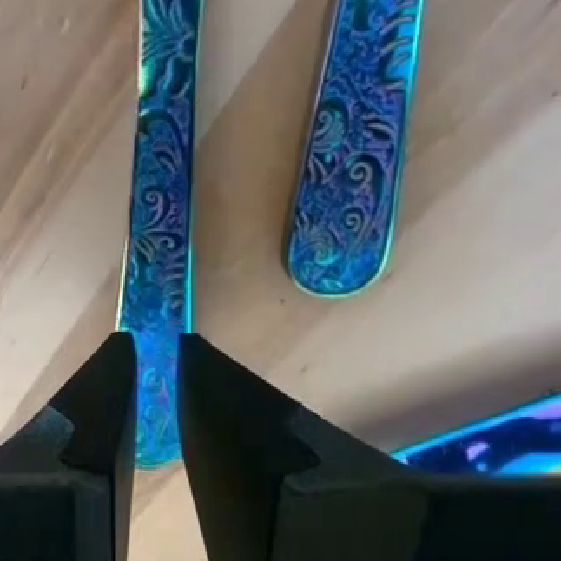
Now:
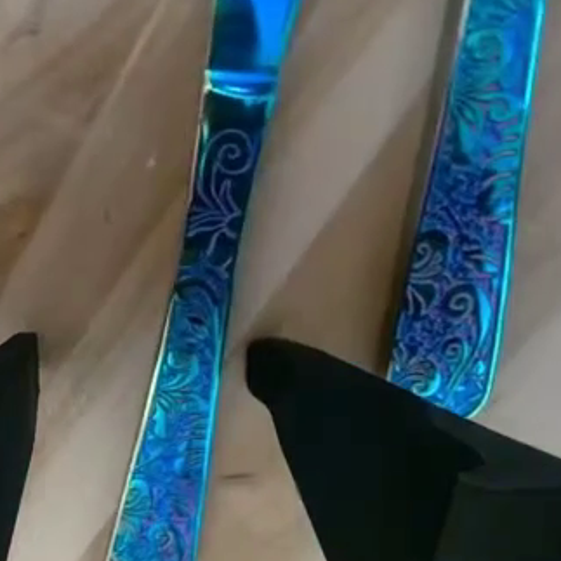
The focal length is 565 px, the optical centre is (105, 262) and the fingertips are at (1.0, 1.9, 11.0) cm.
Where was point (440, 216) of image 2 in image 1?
[340, 84]
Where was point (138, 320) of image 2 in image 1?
[59, 183]
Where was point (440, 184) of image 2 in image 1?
[340, 51]
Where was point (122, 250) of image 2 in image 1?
[39, 117]
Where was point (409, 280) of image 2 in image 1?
[310, 148]
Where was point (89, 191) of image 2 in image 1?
[6, 54]
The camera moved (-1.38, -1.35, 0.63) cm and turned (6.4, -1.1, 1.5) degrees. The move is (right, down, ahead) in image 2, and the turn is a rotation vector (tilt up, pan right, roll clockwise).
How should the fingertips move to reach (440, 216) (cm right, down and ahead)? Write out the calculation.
In image 1: (340, 84)
Lens distortion: small
Corrected for the turn = (340, 84) rotated by (-6.4, 1.1, -1.5) degrees = (342, 144)
Disparity in x = 342 - 440 = -98 px
Pixels from centre = 342 - 105 = 237 px
Depth = (focal length × move right - pixels from centre × move ahead) / disparity = (565 × (-1.38) - 237 × 0.63) / (-98) = (-779.7 - 149.31) / (-98) = -929.01 / (-98) = 9.5 cm
Right of the camera = (x - centre x) × depth / focal length = (440 - 105) × 9.5 / 565 = 5.6 cm
Down from the camera = (y - centre y) × depth / focal length = (216 - 262) × 9.5 / 565 = -0.8 cm
From the fingertips = (right, down, depth) - fingertips = (5.6, -0.8, 9.5) - (1.0, 1.9, 11.0) = (4.6, -2.7, -1.5) cm
Is that point where the fingertips would close? no
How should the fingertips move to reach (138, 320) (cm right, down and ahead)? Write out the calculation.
In image 1: (59, 183)
Lens distortion: small
Corrected for the turn = (59, 183) rotated by (-6.4, 1.1, -1.5) degrees = (69, 248)
Disparity in y = 248 - 320 = -72 px
Pixels from centre = 248 - 262 = -14 px
Depth = (focal length × move down - pixels from centre × move ahead) / disparity = (565 × (-1.35) - (-14) × 0.63) / (-72) = (-762.75 - (-8.82)) / (-72) = -753.93 / (-72) = 10.5 cm
Right of the camera = (x - centre x) × depth / focal length = (138 - 105) × 10.5 / 565 = 0.6 cm
Down from the camera = (y - centre y) × depth / focal length = (320 - 262) × 10.5 / 565 = 1.1 cm
From the fingertips = (right, down, depth) - fingertips = (0.6, 1.1, 10.5) - (1.0, 1.9, 11.0) = (-0.4, -0.8, -0.5) cm
Is that point where the fingertips would close? yes
